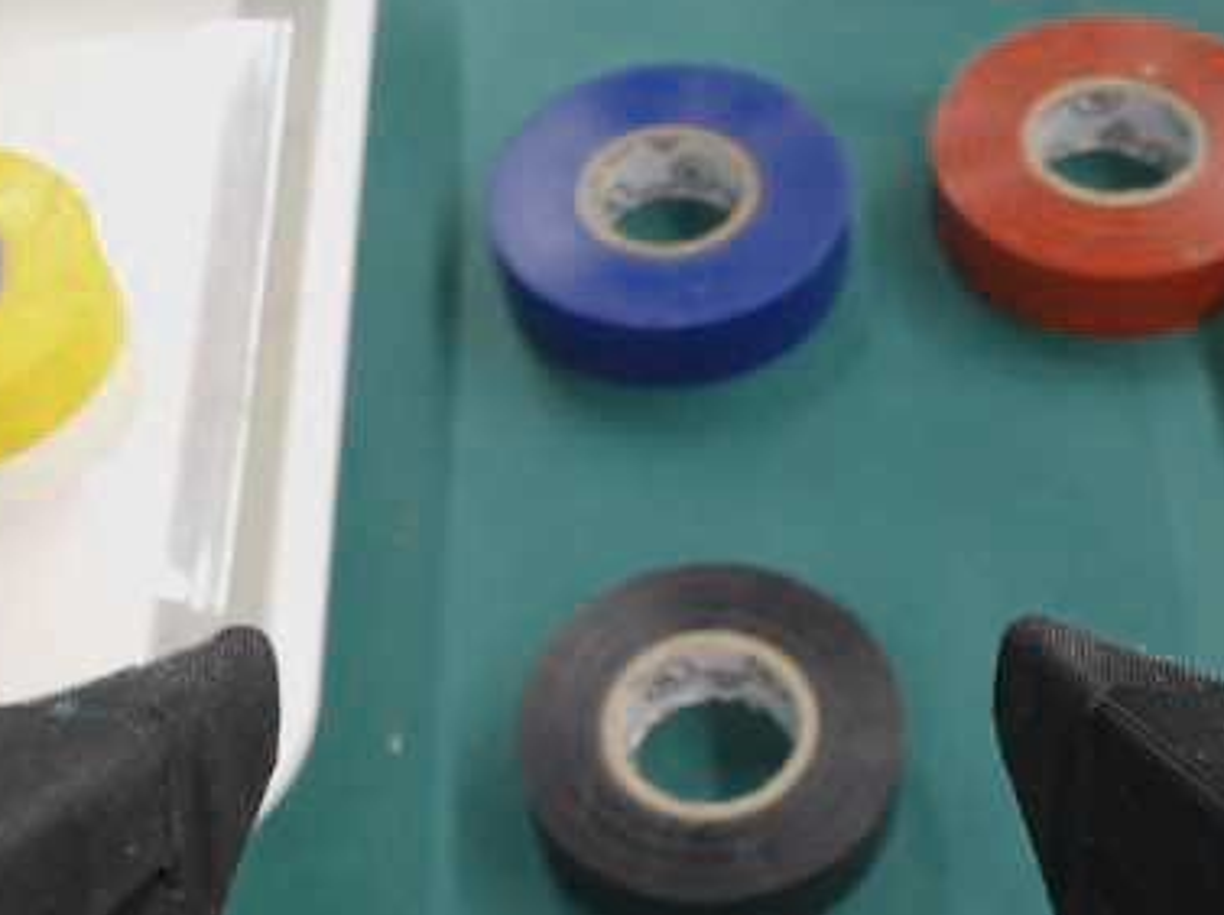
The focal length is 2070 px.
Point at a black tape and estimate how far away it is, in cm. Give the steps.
Location: (680, 871)
Endpoints: (521, 754), (900, 754)
Size in the image = 900 - 521 = 379 px
Real size: about 6.4 cm
Depth = focal length * real size / size in the image = 2070 * 6.4 / 379 = 35.0 cm
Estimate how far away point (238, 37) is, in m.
0.482
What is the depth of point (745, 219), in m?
0.417
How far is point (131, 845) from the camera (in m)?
0.131
